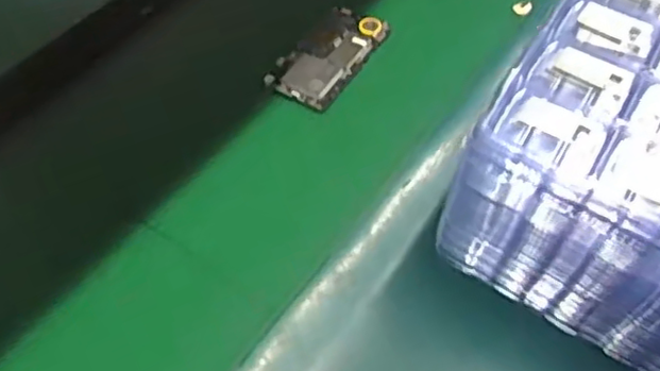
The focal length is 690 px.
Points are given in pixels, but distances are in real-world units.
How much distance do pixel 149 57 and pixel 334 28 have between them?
17.7 centimetres

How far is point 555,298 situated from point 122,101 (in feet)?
1.375

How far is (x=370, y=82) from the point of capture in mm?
620

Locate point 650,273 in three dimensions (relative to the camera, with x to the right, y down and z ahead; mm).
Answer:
(175, 48, 369)

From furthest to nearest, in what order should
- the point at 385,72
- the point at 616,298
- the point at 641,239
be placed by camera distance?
the point at 385,72 > the point at 616,298 > the point at 641,239

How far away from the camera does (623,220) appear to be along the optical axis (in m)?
0.355

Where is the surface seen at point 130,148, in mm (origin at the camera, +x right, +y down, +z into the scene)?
(-182, -35, 648)

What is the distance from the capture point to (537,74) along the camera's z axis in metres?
0.410

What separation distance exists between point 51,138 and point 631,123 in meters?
0.477

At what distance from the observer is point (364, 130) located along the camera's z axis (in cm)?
62.0

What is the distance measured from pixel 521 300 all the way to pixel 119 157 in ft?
1.245

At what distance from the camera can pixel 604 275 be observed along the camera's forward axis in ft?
1.298

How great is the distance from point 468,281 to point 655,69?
0.618ft

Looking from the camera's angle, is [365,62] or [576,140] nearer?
[576,140]

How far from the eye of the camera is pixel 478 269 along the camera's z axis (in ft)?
1.563

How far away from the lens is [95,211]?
2.083 ft

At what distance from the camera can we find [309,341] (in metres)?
0.459

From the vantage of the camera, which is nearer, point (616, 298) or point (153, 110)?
point (616, 298)

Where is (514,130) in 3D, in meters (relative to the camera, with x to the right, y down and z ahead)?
(0.106, -0.031, 0.388)

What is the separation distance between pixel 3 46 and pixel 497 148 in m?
0.595

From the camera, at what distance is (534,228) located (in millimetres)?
404

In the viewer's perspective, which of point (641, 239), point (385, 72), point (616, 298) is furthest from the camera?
point (385, 72)
